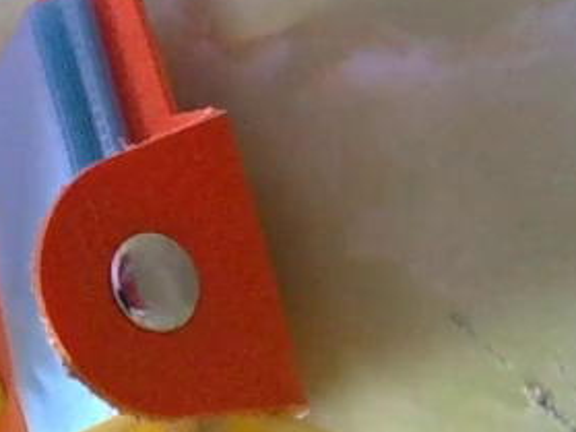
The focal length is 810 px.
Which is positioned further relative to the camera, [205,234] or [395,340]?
[395,340]

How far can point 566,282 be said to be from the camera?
0.284ft

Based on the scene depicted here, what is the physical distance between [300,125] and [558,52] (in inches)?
1.48

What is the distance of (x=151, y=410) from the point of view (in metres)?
0.081

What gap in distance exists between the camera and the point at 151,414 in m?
0.081

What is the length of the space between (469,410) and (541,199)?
2.7 centimetres

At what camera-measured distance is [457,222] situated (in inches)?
3.73

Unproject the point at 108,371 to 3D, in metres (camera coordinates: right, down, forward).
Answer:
(-0.017, 0.014, 0.076)

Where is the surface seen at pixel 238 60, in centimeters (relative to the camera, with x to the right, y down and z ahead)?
(-0.7, -2.3, 11.7)

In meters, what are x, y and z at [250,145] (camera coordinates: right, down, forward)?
(-0.006, -0.010, 0.118)

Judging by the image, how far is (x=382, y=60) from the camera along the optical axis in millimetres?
98

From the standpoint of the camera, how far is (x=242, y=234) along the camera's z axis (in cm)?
8.4

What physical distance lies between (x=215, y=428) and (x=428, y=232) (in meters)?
0.034

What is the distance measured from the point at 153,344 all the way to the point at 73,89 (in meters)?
0.039

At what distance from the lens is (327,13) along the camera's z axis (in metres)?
0.103

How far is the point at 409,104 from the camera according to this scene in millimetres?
96

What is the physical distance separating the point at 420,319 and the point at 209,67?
0.049 metres

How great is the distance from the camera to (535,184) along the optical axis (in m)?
0.087

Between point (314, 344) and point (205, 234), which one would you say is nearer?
point (205, 234)

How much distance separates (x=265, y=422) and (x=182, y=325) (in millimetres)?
14
